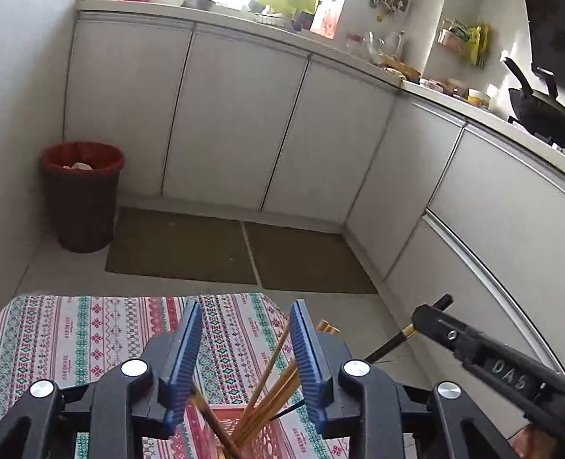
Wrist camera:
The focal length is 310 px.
Measured from the camera, pixel 204,264 is 105 cm away.
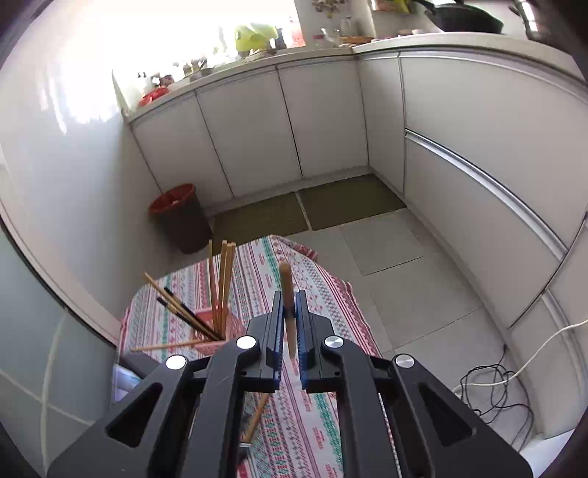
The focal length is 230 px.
Measured from the camera, pixel 348,158 is 122 cm away.
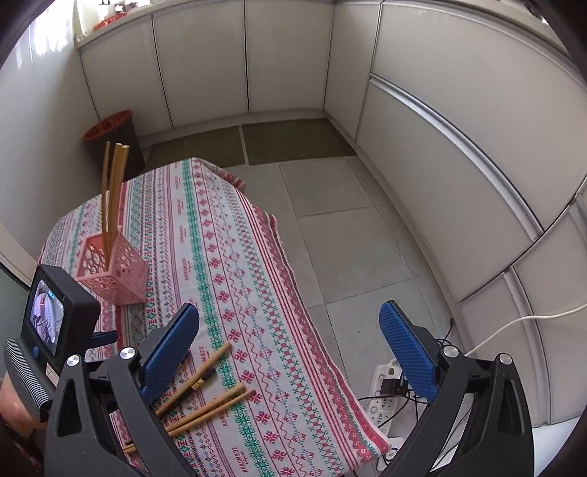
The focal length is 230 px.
Measured from the camera, pixel 270,372 is 25 cm away.
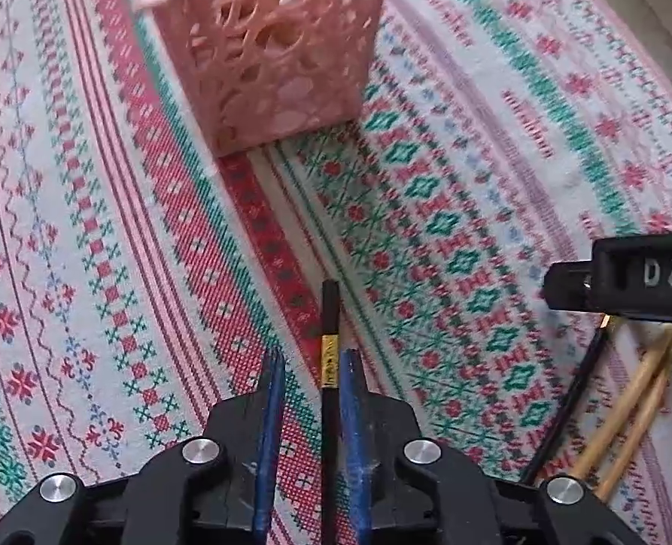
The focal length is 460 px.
Measured from the camera, pixel 486,63 is 22 cm away.
